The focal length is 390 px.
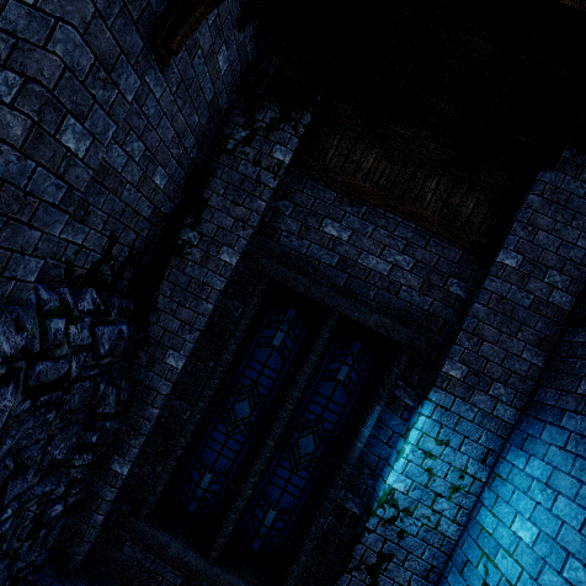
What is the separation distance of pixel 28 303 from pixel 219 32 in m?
3.38

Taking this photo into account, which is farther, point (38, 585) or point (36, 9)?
point (38, 585)

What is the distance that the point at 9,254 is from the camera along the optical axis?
7.70ft

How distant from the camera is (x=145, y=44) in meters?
2.70

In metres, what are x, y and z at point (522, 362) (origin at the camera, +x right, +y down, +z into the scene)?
(2.66, 0.82, 4.91)

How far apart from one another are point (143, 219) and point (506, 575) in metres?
5.23

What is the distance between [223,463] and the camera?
5.38m

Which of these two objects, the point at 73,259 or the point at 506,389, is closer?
the point at 73,259

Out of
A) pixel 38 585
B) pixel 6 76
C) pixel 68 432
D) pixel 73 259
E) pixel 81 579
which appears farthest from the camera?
pixel 81 579

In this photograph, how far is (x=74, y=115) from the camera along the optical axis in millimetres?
2354

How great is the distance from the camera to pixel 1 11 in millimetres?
2073

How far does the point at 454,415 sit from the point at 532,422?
817 mm

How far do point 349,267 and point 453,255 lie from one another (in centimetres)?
133

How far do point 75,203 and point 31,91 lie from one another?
86 centimetres

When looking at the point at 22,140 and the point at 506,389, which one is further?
the point at 506,389

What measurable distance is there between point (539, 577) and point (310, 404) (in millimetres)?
2802

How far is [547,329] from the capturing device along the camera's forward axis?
494 cm

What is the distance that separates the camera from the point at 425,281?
527 cm

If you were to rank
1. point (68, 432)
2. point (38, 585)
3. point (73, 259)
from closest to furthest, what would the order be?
point (73, 259), point (68, 432), point (38, 585)

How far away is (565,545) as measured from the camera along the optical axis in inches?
141

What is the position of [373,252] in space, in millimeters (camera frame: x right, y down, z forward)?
(1027, -522, 5300)

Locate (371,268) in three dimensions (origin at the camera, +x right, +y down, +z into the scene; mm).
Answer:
(992, -312, 5283)

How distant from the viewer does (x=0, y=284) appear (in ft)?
7.85
